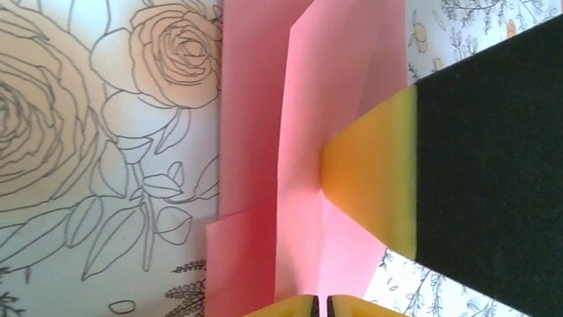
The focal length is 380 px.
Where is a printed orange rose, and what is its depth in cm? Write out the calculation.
Pixel: (172, 44)
Edges: (119, 29), (220, 64)
Span in the image = sqrt((220 - 119)**2 + (64 - 29)**2) = 107 px
True span ~ 2.5 cm
Distance = focal length * true span / span in the image = 380 * 2.5 / 107 = 8.9 cm
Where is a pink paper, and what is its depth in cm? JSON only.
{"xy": [342, 43], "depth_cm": 12.3}
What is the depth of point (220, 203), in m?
0.101
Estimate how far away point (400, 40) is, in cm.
16.4
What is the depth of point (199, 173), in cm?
9.7
